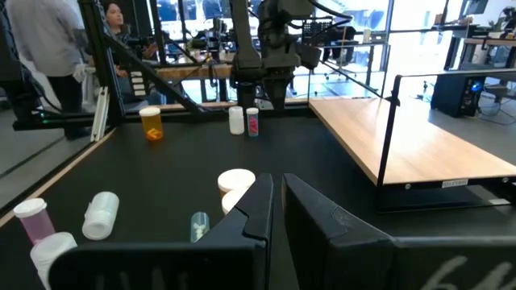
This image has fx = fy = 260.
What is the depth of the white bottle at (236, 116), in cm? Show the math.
Real size ≈ 6.8 cm
Edge pixels: (236, 106), (236, 134)
Apparent size = 134 - 106 = 28 px
Distance from the camera = focal length × real size / apparent size = 260 × 6.8 / 28 = 63.1 cm
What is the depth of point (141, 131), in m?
0.68
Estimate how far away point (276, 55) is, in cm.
46.5
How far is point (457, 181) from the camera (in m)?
0.32
